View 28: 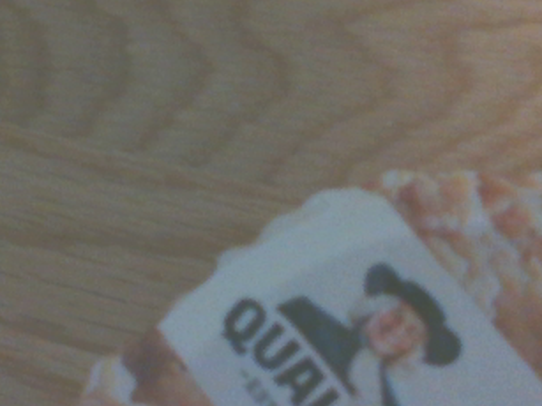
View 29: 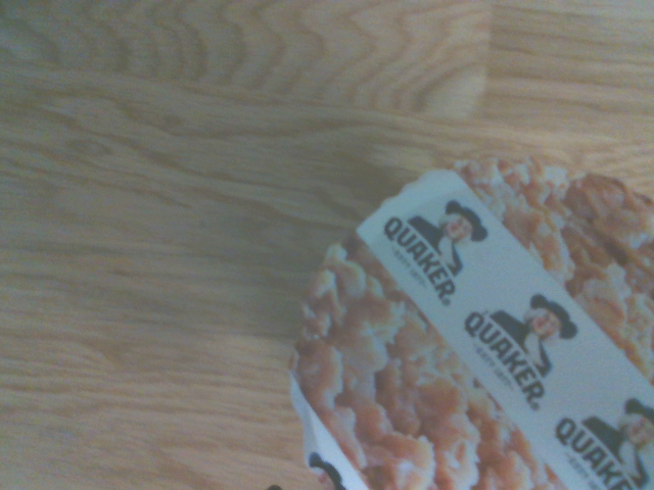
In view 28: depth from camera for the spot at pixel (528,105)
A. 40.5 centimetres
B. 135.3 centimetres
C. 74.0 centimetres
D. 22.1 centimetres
D.
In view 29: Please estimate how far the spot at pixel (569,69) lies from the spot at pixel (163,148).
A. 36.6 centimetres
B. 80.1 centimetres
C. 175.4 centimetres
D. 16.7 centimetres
D.
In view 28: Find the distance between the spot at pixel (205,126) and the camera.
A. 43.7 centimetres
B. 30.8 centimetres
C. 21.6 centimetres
C.
